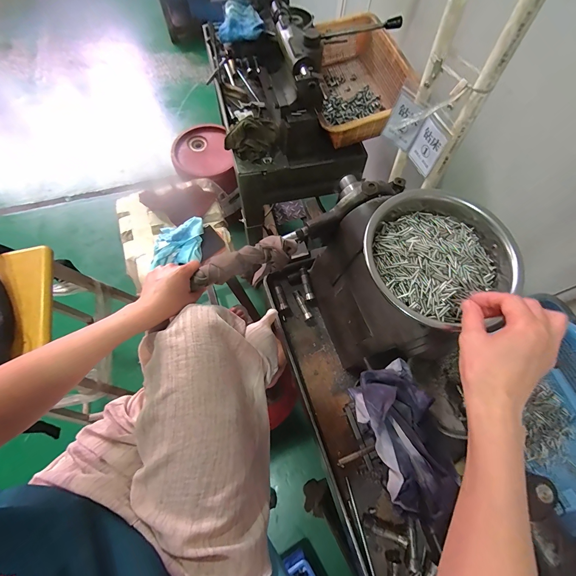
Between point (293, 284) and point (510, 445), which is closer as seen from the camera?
point (510, 445)

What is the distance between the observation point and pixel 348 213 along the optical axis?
17.85 inches

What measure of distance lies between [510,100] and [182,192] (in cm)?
82.3

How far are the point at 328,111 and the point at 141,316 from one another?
81.1 centimetres

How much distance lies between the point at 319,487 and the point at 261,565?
33.00 inches

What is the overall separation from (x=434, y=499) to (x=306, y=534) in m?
0.968

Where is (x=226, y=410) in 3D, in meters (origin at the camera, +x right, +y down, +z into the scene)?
(-0.081, 0.163, 0.386)

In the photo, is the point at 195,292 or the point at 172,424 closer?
the point at 172,424

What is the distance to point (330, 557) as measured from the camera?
1026mm

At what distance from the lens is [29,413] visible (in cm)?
32.1

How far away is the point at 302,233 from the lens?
47.4 cm

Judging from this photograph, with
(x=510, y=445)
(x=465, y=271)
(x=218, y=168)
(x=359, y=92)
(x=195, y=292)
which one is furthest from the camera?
(x=218, y=168)

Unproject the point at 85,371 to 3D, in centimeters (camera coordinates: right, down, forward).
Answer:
(-25.0, 10.3, 36.0)

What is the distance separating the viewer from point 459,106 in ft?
1.457

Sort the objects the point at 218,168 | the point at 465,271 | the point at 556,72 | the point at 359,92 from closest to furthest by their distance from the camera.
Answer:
1. the point at 465,271
2. the point at 556,72
3. the point at 359,92
4. the point at 218,168

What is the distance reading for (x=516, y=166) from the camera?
73.7 cm

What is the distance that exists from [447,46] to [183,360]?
0.591 meters

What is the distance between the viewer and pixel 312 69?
604 mm

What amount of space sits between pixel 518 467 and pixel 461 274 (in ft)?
0.658

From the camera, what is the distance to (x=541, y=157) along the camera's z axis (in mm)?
699

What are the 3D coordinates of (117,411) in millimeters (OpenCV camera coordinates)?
(-250, 181, 429)

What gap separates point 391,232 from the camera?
0.377 metres
